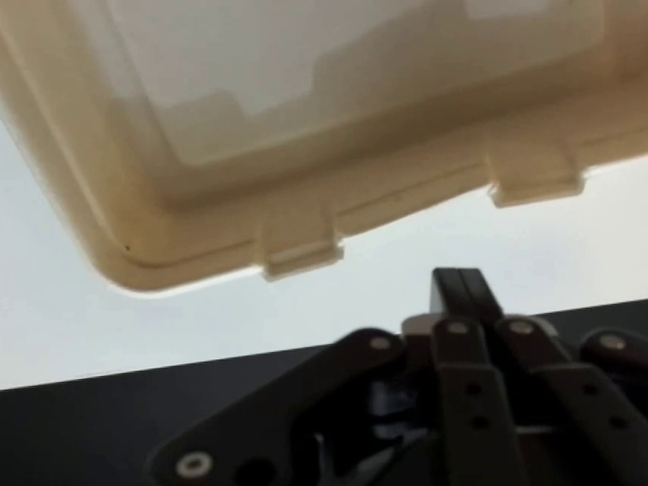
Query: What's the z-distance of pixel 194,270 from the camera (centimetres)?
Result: 20.5 centimetres
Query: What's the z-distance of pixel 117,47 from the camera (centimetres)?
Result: 19.9 centimetres
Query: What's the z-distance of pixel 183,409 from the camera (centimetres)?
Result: 27.0 centimetres
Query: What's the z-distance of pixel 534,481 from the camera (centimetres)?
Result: 8.1 centimetres
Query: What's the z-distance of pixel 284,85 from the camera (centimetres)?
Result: 20.4 centimetres
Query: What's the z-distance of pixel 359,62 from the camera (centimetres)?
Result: 20.0 centimetres
